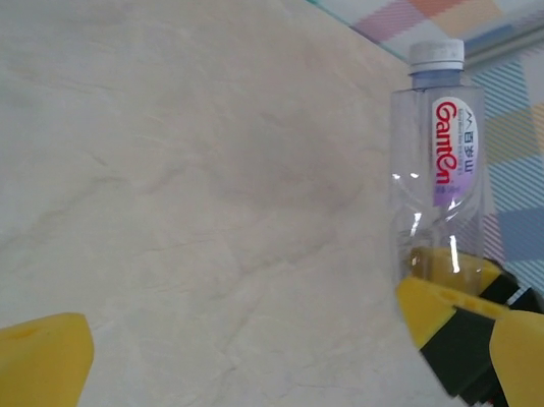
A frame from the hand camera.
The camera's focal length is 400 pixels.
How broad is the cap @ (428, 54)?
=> Something like 1.7 cm.
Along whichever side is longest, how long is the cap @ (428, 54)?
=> Best guess, 3.2 cm.
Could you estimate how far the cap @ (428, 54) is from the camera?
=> 23.9 cm or so.
